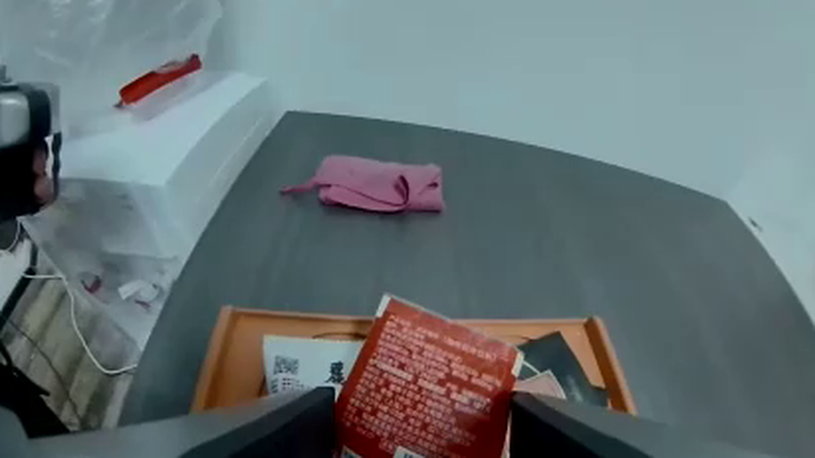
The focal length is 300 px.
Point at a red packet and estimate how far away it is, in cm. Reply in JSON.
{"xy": [423, 397], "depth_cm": 8.5}
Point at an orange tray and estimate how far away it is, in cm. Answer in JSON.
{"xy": [238, 349], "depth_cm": 14.7}
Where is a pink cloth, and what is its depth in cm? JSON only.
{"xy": [369, 185], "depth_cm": 34.2}
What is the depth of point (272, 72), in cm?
43.1
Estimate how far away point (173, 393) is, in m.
0.175
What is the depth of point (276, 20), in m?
0.369
